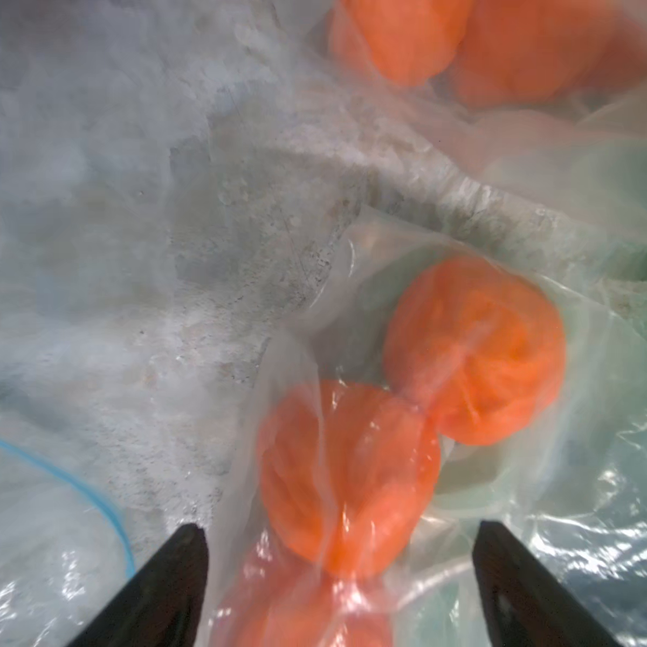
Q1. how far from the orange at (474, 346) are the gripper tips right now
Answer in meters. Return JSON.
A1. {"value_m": 0.082}

